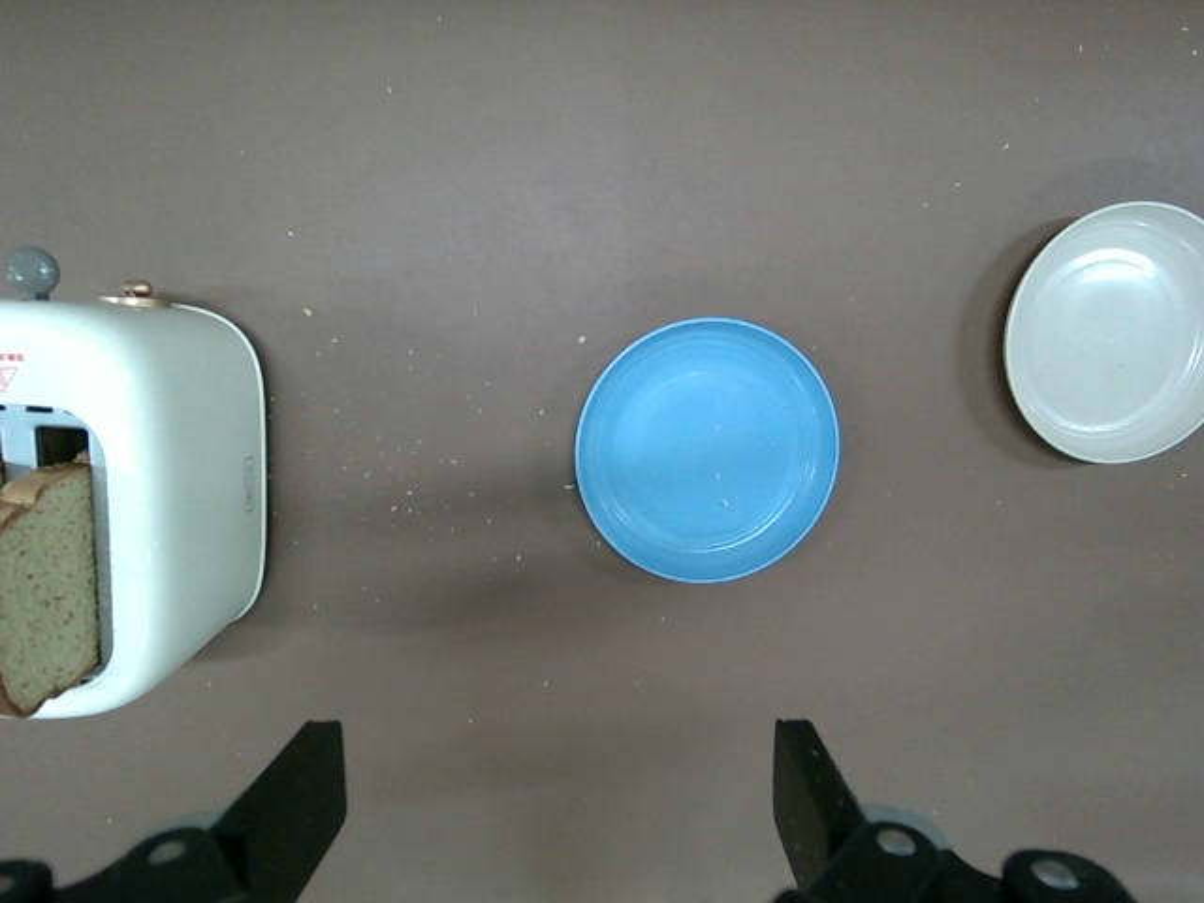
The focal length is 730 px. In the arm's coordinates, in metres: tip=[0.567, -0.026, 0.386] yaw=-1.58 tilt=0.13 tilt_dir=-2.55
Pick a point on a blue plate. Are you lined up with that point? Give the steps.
Blue plate: pixel (708, 433)
Where the gripper would land: (554, 440)
Gap right in the image ≈ 0.117 m
Gap up in the image ≈ 0.001 m
Image right, in the arm's axes = (cos(yaw), sin(yaw)) = (cos(-1.58), sin(-1.58)) = (-0.009, -1.000)
Image up, in the arm's axes = (-sin(yaw), cos(yaw)) = (1.000, -0.009)
Move = gap right × image right + gap up × image up = 0.117 × (-0.009, -1.000) + 0.001 × (1.000, -0.009) = (0.000, -0.117) m
Target = tip + move = (0.567, -0.026) + (0.000, -0.117) = (0.567, -0.143) m
Length of the move = √(0.000² + (-0.117)²) = 0.117 m
Lined up (within 0.02 m)? 0.117 ≥ 0.02, so no
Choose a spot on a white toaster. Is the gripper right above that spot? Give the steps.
White toaster: pixel (140, 380)
Where the gripper would land: (554, 440)
Gap right in the image ≈ -0.210 m
Gap up in the image ≈ 0.065 m
Image right, in the arm's axes = (cos(yaw), sin(yaw)) = (cos(-1.58), sin(-1.58)) = (-0.009, -1.000)
Image up, in the arm's axes = (-sin(yaw), cos(yaw)) = (1.000, -0.009)
Move = gap right × image right + gap up × image up = -0.210 × (-0.009, -1.000) + 0.065 × (1.000, -0.009) = (0.067, 0.209) m
Target = tip + move = (0.567, -0.026) + (0.067, 0.209) = (0.634, 0.183) m
Length of the move = √(0.067² + 0.209²) = 0.219 m
Lined up (within 0.02 m)? 0.219 ≥ 0.02, so no
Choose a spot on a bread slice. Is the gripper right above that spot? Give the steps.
Bread slice: pixel (47, 540)
Where the gripper would land: (554, 440)
Gap right in the image ≈ -0.241 m
Gap up in the image ≈ -0.006 m
Image right, in the arm's axes = (cos(yaw), sin(yaw)) = (cos(-1.58), sin(-1.58)) = (-0.009, -1.000)
Image up, in the arm's axes = (-sin(yaw), cos(yaw)) = (1.000, -0.009)
Move = gap right × image right + gap up × image up = -0.241 × (-0.009, -1.000) + (-0.006) × (1.000, -0.009) = (-0.004, 0.241) m
Target = tip + move = (0.567, -0.026) + (-0.004, 0.241) = (0.563, 0.215) m
Length of the move = √((-0.004)² + 0.241²) = 0.241 m
Lined up (within 0.02 m)? 0.241 ≥ 0.02, so no
